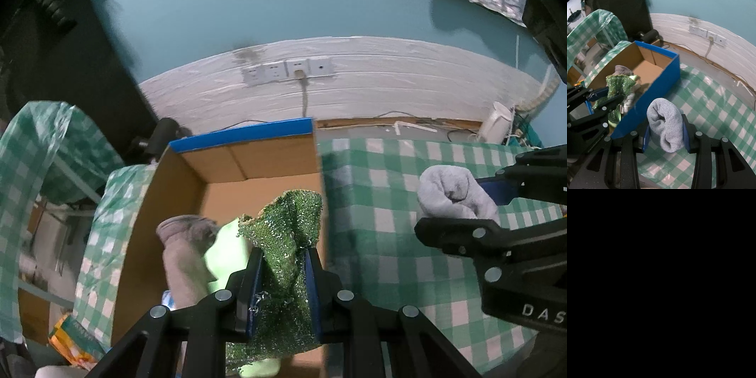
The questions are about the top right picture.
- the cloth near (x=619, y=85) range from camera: 138 mm
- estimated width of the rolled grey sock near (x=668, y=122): 36 mm
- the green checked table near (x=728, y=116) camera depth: 247 mm
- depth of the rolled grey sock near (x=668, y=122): 88 mm
